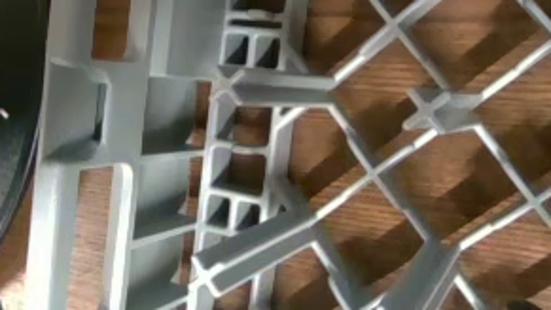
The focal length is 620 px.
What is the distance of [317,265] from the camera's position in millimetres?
260

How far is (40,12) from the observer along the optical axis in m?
0.302

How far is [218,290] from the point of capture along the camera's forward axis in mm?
173

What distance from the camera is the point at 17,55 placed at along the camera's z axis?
1.033ft

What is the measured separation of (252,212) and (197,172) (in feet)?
0.115

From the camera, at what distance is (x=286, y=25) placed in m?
0.242

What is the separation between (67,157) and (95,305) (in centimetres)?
14.5

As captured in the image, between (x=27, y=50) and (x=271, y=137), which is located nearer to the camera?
(x=271, y=137)

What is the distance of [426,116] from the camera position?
146mm

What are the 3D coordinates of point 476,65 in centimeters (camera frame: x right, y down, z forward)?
(7.4, -3.4, 23.0)

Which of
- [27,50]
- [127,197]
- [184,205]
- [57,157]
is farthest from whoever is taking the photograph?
[27,50]

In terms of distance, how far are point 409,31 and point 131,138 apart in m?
0.113

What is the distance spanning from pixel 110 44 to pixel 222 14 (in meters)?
0.072

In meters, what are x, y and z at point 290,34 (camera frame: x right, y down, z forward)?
(0.006, -0.048, 0.244)

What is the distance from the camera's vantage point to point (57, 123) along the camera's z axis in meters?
0.185

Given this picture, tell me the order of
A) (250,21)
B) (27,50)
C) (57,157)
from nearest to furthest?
1. (57,157)
2. (250,21)
3. (27,50)

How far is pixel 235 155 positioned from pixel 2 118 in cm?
14.3

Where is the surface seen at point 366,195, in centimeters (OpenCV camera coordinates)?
(3.6, 1.6, 24.9)

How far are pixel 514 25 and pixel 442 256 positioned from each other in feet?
0.285

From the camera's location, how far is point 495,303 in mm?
235

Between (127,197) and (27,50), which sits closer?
(127,197)

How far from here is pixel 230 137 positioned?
0.264 metres

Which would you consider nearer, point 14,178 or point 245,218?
point 245,218
